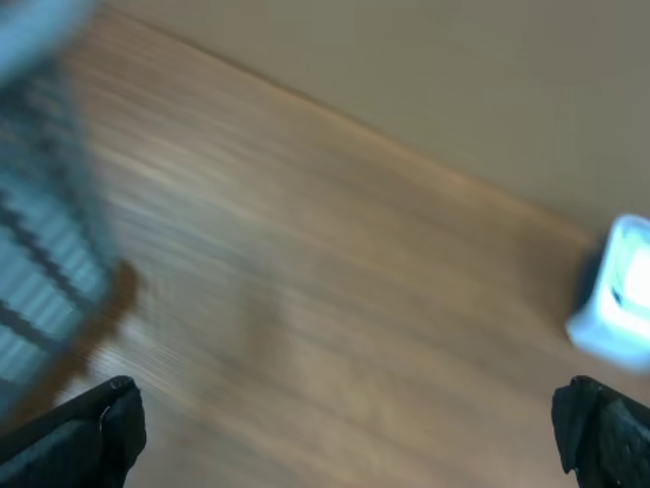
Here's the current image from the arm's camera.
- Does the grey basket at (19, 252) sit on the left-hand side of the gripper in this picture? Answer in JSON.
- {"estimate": true}
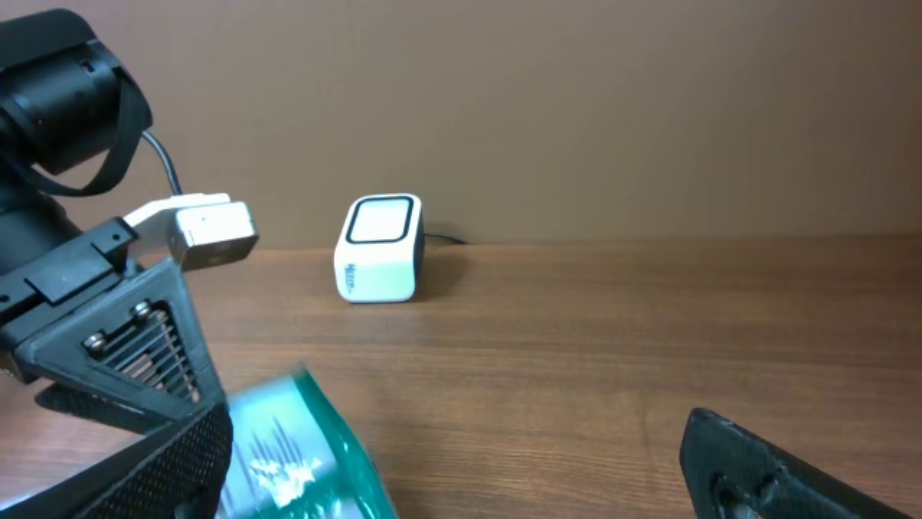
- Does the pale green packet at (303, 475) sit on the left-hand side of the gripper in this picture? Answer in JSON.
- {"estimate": true}
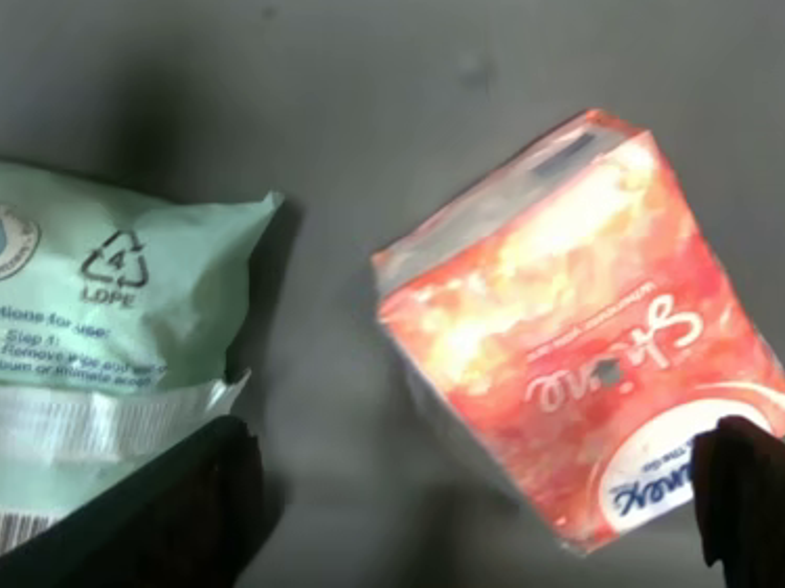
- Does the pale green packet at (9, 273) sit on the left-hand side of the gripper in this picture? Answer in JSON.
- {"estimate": true}
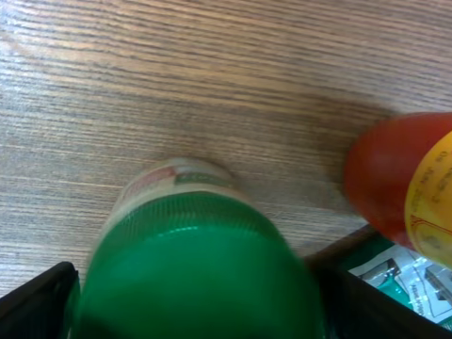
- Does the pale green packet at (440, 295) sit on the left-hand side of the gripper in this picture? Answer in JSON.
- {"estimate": false}
